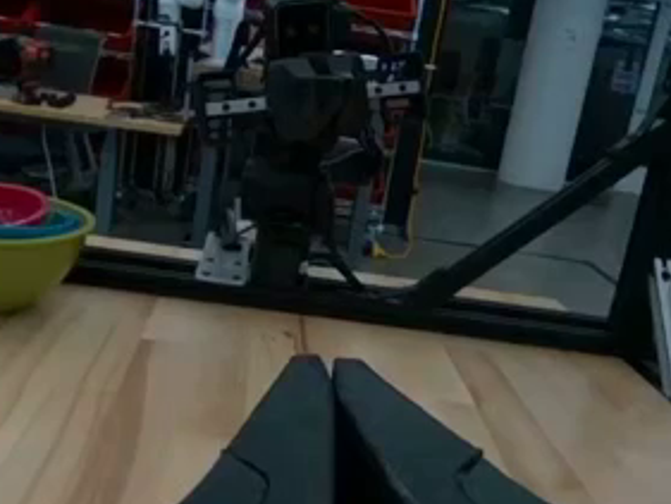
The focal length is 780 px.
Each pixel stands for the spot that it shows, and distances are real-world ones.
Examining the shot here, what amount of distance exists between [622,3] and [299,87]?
5260 millimetres

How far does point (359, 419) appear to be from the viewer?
0.277ft

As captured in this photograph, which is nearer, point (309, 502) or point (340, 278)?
point (309, 502)

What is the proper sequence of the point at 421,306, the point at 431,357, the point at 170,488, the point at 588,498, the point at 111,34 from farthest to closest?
the point at 111,34 > the point at 421,306 > the point at 431,357 > the point at 588,498 > the point at 170,488

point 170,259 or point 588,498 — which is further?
point 170,259

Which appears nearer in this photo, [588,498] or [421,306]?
[588,498]

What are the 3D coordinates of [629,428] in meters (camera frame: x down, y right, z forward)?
(0.144, 0.238, 0.647)

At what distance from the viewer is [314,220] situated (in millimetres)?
763

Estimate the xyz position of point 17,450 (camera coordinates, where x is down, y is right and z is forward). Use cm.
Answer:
(12.2, -19.6, 46.0)

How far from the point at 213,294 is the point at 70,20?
314.4 centimetres

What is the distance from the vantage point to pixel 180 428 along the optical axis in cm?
52.2

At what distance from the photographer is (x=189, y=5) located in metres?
2.569

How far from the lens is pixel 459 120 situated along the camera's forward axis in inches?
207.37

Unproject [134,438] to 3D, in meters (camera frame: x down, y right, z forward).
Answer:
(0.122, -0.133, 0.497)

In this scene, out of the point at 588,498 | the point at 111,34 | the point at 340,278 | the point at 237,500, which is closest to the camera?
the point at 237,500

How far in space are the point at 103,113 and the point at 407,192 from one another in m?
1.670

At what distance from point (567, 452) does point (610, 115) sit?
16.840ft

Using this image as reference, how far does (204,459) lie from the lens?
0.489m

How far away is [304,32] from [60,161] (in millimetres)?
2624

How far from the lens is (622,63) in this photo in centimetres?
528.4

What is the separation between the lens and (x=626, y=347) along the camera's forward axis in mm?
815

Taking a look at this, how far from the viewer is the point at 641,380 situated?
2.520 feet

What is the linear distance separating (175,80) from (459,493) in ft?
9.220
